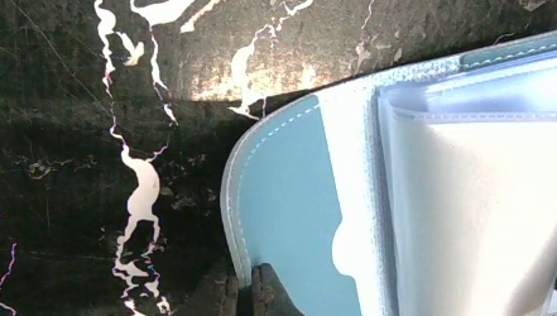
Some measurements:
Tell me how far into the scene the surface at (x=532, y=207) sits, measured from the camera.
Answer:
Roughly 14.9 centimetres from the viewpoint.
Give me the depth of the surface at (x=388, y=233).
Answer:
Maybe 17.6 centimetres.
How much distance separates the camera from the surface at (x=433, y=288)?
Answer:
Approximately 16.6 centimetres.
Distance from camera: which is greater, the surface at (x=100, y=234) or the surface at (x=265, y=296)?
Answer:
The surface at (x=100, y=234) is farther.
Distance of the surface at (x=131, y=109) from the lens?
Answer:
The depth is 14.1 centimetres.
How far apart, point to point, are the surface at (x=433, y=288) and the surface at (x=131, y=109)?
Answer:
Straight line: 10.3 centimetres.
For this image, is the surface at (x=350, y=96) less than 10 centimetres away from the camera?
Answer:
no
